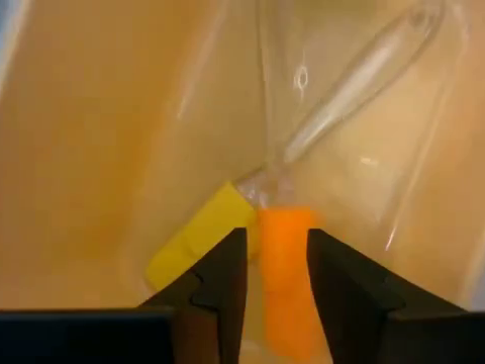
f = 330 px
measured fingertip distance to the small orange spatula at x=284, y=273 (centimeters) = 2.3
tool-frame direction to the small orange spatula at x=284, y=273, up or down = down
